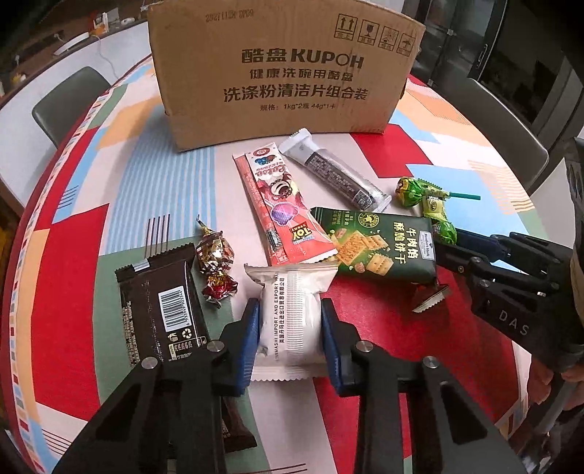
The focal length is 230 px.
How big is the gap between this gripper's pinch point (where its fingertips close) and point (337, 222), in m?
0.06

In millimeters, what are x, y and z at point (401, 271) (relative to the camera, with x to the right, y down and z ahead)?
(65, 13, 118)

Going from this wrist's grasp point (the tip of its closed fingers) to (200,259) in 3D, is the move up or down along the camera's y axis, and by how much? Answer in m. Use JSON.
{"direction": "up", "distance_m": 0.028}

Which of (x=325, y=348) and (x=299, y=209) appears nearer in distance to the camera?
(x=325, y=348)

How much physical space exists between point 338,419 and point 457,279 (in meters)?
0.14

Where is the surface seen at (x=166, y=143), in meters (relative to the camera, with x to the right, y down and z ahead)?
(-0.133, -0.114, 0.197)

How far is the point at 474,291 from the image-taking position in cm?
9.0

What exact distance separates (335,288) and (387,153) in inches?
6.53

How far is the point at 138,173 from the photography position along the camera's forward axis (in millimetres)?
174

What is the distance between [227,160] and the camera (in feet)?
0.61

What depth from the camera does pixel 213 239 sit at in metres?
0.13

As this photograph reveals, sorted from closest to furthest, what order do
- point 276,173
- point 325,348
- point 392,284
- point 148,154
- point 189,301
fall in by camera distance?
point 325,348, point 189,301, point 392,284, point 276,173, point 148,154

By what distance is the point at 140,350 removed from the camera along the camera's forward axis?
0.312 ft

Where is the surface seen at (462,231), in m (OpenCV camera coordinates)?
(0.140, -0.013, 0.142)

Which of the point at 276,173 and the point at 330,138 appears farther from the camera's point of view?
the point at 330,138

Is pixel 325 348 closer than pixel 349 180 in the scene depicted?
Yes

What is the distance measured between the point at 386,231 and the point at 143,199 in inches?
7.53

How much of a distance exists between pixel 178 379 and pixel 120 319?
0.09 metres

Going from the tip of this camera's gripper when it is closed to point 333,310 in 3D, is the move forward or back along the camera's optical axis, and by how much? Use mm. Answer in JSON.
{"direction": "back", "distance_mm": 27}

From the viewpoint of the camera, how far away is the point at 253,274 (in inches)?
4.39

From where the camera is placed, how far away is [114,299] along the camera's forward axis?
0.393ft

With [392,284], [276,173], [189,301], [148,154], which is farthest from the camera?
[148,154]

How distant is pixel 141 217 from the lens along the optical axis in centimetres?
15.2

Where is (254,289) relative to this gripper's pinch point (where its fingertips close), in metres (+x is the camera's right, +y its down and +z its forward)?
(-0.021, -0.009, 0.004)

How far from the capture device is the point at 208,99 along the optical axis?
145 mm

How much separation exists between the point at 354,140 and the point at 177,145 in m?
0.18

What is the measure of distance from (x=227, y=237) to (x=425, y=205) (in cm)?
16.7
